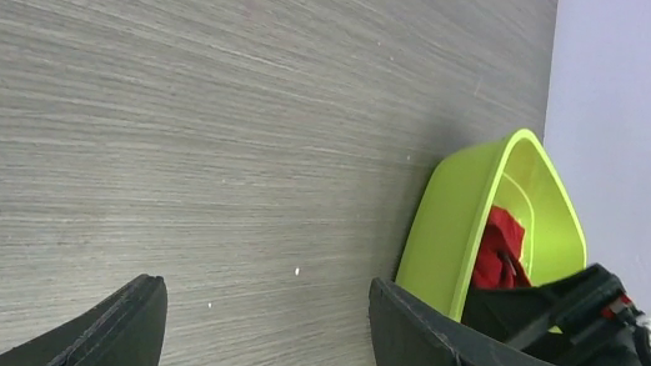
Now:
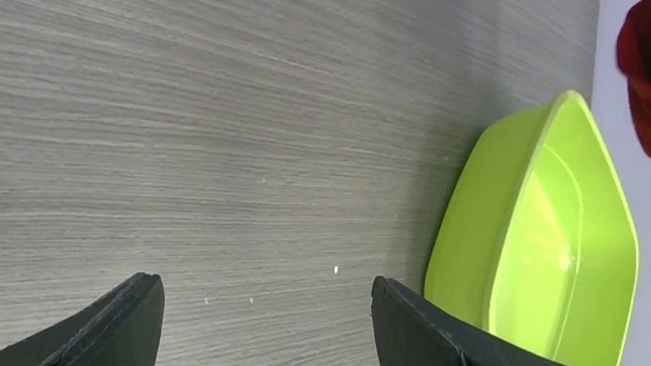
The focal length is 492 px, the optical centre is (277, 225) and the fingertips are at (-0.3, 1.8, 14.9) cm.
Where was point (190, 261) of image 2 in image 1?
[145, 266]
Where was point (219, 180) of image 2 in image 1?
[176, 181]
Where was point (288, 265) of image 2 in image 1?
[248, 267]
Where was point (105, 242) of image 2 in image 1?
[52, 249]
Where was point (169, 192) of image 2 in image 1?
[122, 194]
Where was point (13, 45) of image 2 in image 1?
out of view
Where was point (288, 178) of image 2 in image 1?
[249, 178]
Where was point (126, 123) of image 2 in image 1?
[75, 119]
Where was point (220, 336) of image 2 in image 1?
[176, 343]
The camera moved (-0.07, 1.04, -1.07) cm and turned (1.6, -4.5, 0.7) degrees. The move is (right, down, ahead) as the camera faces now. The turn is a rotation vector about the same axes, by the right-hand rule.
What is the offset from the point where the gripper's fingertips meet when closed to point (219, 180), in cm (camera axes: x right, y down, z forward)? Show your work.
In image 1: (176, 181)
Lens distortion: small
Without the rotation = (176, 181) rotated by (-1.6, 4.5, -0.7) degrees = (215, 196)
Shift in y = 196 − 180 = 16 px
Pixels from centre = 196 − 225 = -29 px
Depth = (focal length × move down − pixels from centre × move ahead) ÷ shift = (492 × 1.04 − (-29) × (-1.07)) ÷ 16 = (511.68 − 31.03) ÷ 16 = 480.65 ÷ 16 = 30.0 cm
Right of the camera = (x − centre x) × depth ÷ focal length = (219 − 277) × 30.0 ÷ 492 = -3.5 cm
Down from the camera = (y − centre y) × depth ÷ focal length = (180 − 225) × 30.0 ÷ 492 = -2.7 cm
Offset = (right, down, depth) − fingertips = (-3.5, -2.7, 30.0) − (-0.3, 1.8, 14.9) = (-3.2, -4.5, 15.1) cm
Would closing now pinch that exact spot? no
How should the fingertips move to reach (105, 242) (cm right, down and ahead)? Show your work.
In image 1: (52, 249)
Lens distortion: small
Without the rotation = (52, 249) rotated by (-1.6, 4.5, -0.7) degrees = (97, 264)
Shift in y = 264 − 242 = 22 px
Pixels from centre = 264 − 225 = 39 px
Depth = (focal length × move down − pixels from centre × move ahead) ÷ shift = (492 × 1.04 − 39 × (-1.07)) ÷ 22 = (511.68 − (-41.73)) ÷ 22 = 553.41 ÷ 22 = 25.2 cm
Right of the camera = (x − centre x) × depth ÷ focal length = (105 − 277) × 25.2 ÷ 492 = -8.8 cm
Down from the camera = (y − centre y) × depth ÷ focal length = (242 − 225) × 25.2 ÷ 492 = 0.9 cm
Offset = (right, down, depth) − fingertips = (-8.8, 0.9, 25.2) − (-0.3, 1.8, 14.9) = (-8.5, -0.9, 10.3) cm
Would closing now pinch that exact spot? no
